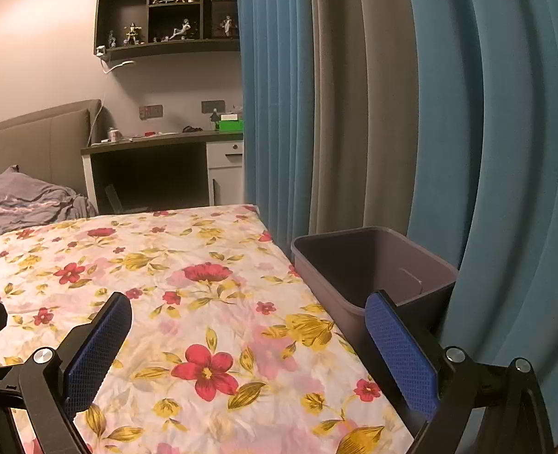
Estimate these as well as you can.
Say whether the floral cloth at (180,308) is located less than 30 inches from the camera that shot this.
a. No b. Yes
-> b
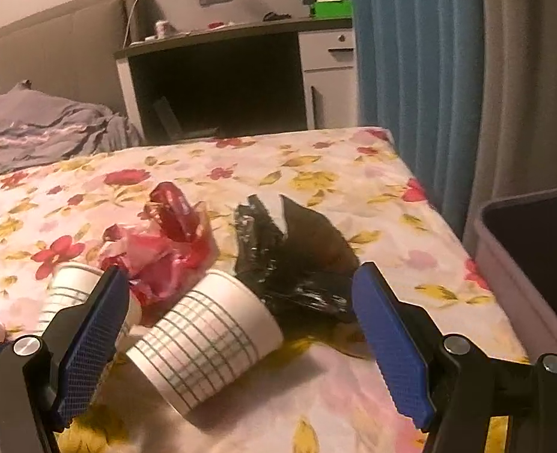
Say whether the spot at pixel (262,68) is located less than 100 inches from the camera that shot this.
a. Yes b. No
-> a
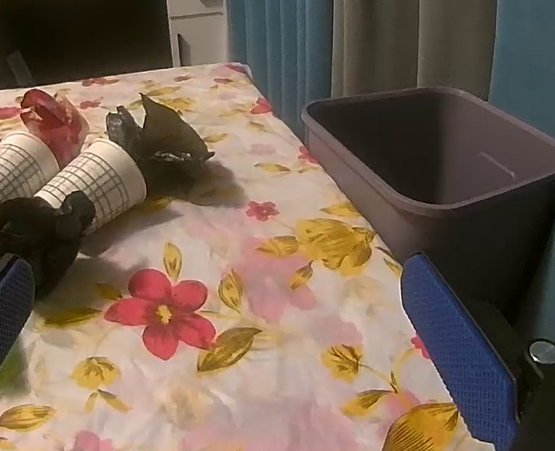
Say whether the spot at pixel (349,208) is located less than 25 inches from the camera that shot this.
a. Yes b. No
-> a
